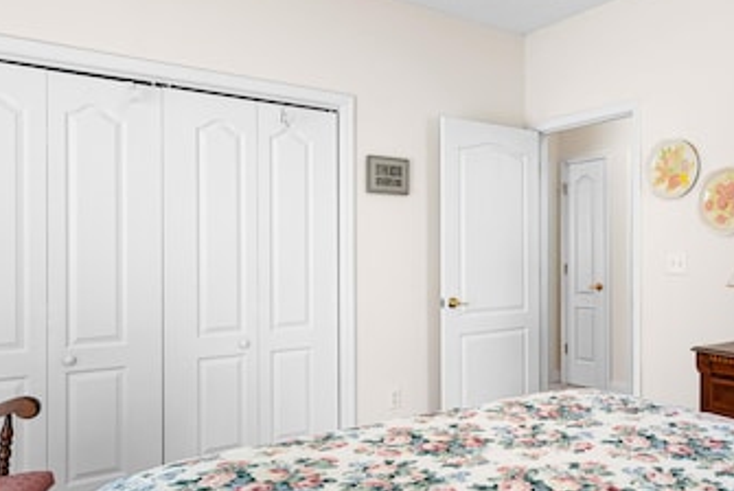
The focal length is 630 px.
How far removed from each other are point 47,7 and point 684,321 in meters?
3.41

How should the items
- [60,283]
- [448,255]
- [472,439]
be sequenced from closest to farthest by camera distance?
[472,439] → [60,283] → [448,255]

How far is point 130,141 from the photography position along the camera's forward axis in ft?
10.6

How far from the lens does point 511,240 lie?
413cm

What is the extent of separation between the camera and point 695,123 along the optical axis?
10.5 feet

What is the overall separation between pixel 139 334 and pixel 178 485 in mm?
1881

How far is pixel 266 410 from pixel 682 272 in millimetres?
2385

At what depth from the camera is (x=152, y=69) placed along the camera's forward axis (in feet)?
10.7

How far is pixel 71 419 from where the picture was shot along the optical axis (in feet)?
10.2

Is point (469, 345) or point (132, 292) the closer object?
point (132, 292)

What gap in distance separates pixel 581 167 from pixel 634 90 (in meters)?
2.18

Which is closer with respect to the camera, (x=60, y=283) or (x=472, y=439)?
(x=472, y=439)

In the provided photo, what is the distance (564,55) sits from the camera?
4.06 m

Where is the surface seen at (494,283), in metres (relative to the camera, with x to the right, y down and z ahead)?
(0.84, 0.25, 4.05)

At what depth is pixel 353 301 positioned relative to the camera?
370 cm

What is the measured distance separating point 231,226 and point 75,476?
136cm

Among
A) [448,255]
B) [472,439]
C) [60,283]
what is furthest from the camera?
[448,255]

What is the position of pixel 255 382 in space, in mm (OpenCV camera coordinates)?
(-576, 737, 3504)

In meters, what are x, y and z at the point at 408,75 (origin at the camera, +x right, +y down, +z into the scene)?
(0.28, -1.05, 3.95)

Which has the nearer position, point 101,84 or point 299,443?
point 299,443

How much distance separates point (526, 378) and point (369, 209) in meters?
1.58

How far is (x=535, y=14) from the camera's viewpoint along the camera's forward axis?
3.99 metres

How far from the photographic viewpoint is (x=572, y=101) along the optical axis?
13.1ft
